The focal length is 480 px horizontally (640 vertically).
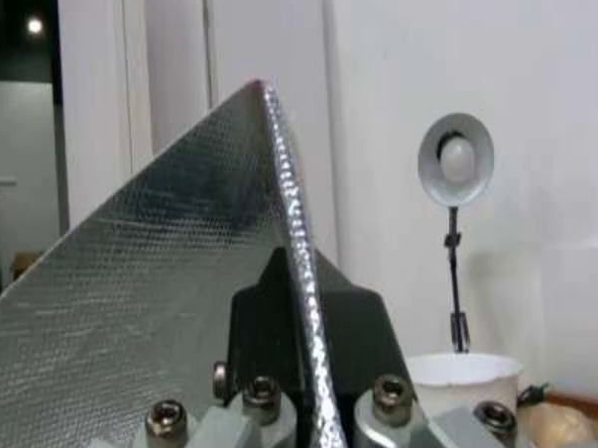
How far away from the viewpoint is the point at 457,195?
2.775 feet

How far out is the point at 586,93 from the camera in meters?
0.919

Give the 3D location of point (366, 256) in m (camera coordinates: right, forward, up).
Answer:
(0.201, 1.474, -0.075)

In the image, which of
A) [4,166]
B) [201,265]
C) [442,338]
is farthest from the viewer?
[4,166]

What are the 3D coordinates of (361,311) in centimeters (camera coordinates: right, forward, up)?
(1.5, 11.8, -1.6)

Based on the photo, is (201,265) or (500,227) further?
(500,227)

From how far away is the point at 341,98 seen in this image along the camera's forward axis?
154.5cm

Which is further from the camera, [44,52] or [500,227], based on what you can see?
[44,52]

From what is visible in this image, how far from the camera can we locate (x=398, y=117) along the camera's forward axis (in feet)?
4.407

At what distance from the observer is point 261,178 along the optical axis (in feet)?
0.583

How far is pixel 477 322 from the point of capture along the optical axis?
114.0 cm

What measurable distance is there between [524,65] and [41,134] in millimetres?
5014

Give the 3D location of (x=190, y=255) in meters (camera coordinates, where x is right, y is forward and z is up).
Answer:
(-0.040, 0.177, -0.009)

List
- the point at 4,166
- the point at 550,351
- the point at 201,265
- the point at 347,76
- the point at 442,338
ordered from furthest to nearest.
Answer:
1. the point at 4,166
2. the point at 347,76
3. the point at 442,338
4. the point at 550,351
5. the point at 201,265

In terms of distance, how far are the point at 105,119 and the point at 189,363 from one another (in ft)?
3.756

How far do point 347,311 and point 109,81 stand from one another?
3.928 ft

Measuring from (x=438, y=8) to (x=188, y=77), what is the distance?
669mm

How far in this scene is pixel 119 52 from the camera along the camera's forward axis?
45.45 inches

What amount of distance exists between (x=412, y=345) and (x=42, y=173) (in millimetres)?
4536

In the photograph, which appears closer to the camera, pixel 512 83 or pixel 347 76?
pixel 512 83

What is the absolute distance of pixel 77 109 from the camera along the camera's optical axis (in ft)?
4.358

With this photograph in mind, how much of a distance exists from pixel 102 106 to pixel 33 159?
4.190 meters

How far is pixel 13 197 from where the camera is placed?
182.22 inches
